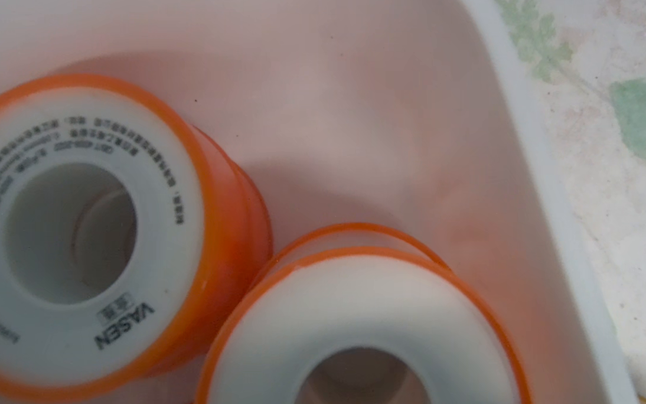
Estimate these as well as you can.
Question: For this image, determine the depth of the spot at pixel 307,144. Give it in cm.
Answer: 14.3 centimetres

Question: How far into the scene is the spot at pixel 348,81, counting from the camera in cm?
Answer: 14.4 centimetres

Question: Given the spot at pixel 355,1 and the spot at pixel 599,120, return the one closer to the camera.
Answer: the spot at pixel 355,1

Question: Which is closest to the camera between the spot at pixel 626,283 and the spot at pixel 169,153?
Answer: the spot at pixel 169,153

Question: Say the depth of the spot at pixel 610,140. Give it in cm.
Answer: 13.4 centimetres

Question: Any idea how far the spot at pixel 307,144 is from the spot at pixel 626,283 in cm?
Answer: 12.2 centimetres

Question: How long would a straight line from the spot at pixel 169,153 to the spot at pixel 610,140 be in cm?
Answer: 14.5 centimetres

